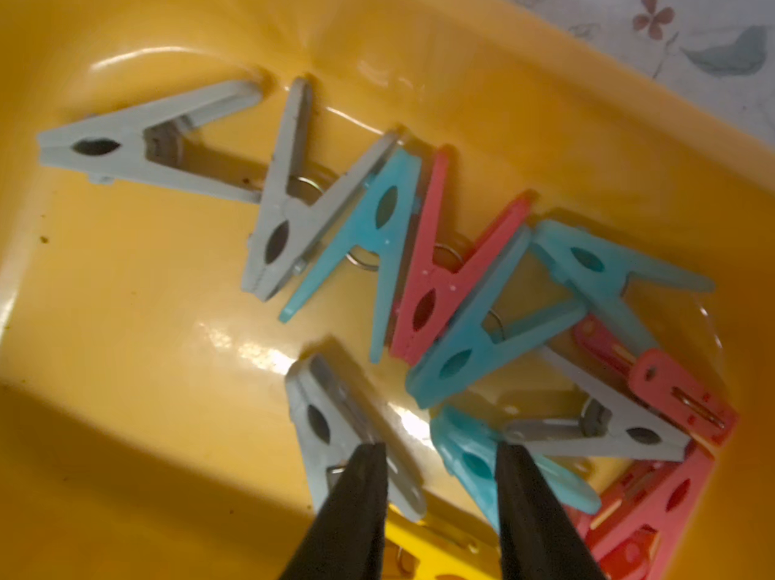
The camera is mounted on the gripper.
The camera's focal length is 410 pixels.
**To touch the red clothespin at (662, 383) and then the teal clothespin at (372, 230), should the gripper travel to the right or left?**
left

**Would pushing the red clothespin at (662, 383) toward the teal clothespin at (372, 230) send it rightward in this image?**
no

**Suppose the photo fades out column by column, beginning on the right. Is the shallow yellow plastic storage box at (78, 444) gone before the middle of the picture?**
no

